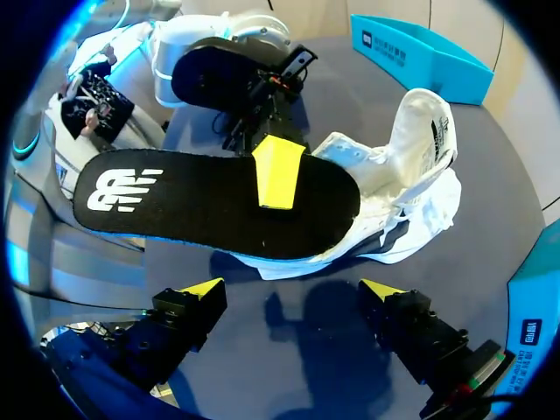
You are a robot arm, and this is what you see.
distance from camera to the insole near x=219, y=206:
9.1 cm.
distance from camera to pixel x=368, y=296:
8.8 cm.
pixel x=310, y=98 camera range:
32.5 cm.
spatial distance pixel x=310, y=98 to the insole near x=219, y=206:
34.2 cm.
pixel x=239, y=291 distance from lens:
22.1 cm.
